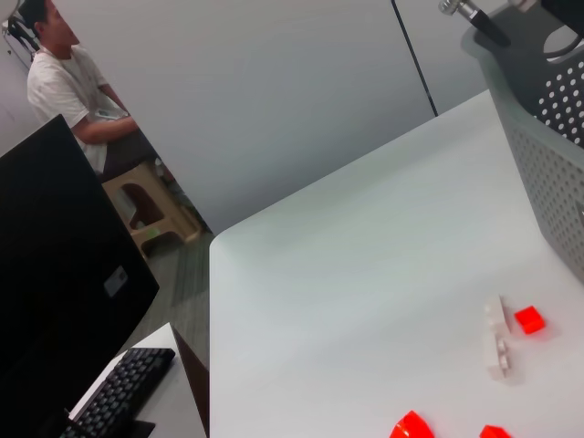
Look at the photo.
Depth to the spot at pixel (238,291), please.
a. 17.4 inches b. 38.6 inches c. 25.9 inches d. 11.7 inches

c

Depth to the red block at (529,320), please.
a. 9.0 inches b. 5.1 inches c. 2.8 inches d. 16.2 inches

d

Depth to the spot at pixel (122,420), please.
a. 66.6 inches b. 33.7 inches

b

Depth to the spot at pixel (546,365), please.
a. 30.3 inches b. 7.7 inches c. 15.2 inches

c

